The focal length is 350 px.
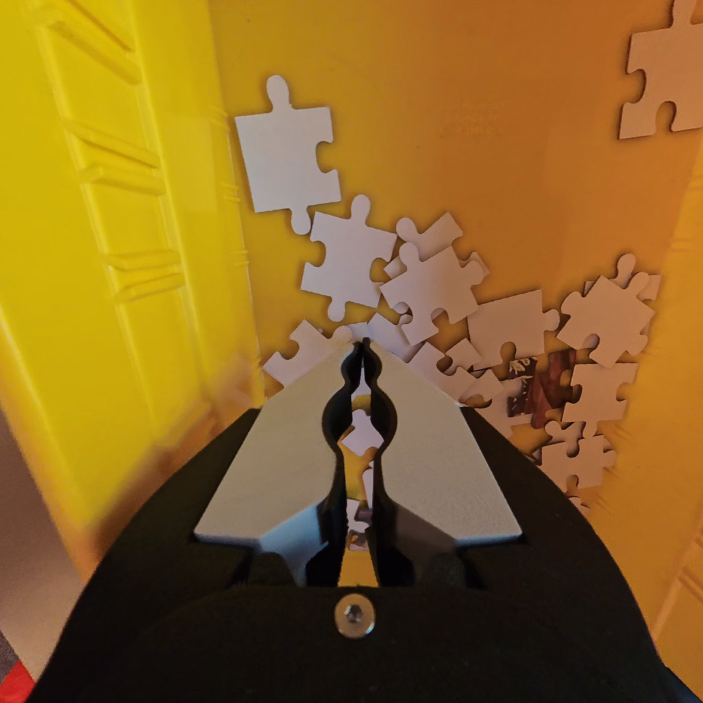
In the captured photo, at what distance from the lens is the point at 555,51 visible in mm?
128

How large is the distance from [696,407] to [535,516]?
5.22 inches

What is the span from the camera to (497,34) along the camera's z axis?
0.415 ft

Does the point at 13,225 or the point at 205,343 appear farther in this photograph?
the point at 205,343

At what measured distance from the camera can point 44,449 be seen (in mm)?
62

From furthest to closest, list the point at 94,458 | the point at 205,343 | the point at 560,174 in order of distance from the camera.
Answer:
the point at 560,174
the point at 205,343
the point at 94,458

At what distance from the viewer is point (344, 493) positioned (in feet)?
0.25

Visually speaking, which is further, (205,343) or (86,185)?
(205,343)

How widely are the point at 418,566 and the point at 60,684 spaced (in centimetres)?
5.9

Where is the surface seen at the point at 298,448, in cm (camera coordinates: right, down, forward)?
(-1.3, 2.4, 8.2)

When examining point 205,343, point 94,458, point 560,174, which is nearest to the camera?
point 94,458

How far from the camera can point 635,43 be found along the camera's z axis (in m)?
0.13

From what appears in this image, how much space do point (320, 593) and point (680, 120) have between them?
0.20m

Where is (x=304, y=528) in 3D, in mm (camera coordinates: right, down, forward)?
(-9, 35, 67)

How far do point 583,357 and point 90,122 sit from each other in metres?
0.19

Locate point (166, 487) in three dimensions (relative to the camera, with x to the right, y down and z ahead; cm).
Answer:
(-3.9, 2.9, 7.4)

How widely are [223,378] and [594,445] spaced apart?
186mm

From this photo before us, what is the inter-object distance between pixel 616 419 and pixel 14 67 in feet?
0.78

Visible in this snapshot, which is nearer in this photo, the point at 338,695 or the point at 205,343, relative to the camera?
the point at 338,695

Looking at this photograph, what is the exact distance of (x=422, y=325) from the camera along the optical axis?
0.513 feet

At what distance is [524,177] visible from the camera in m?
0.14

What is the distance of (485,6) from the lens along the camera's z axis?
0.12 metres

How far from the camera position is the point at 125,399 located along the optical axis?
79mm
